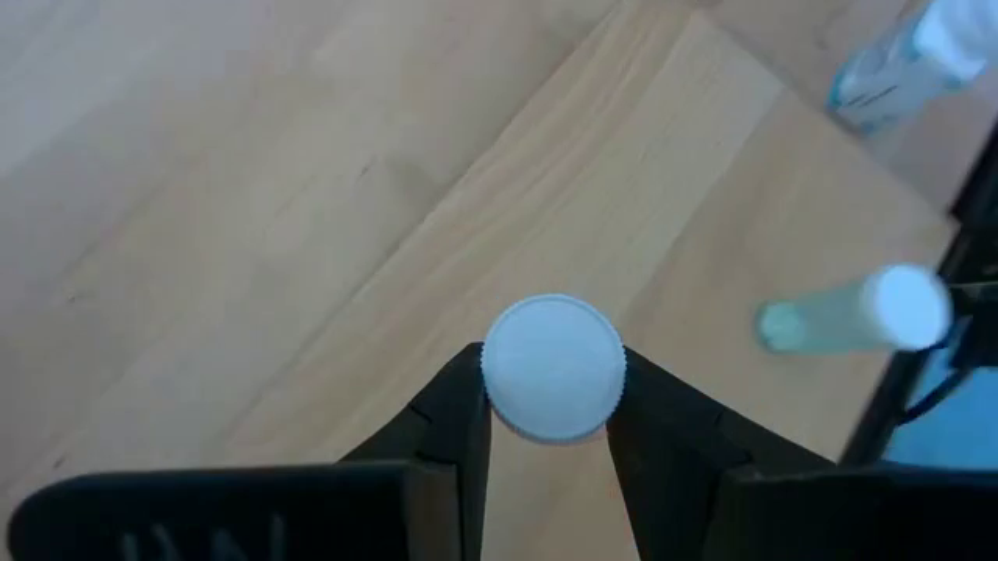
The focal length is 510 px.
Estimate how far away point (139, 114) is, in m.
0.229
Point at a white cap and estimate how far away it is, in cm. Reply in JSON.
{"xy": [552, 352], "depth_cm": 9.2}
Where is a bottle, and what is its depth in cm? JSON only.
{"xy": [927, 59], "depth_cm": 24.9}
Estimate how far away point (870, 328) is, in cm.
16.1
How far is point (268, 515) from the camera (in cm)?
3.5
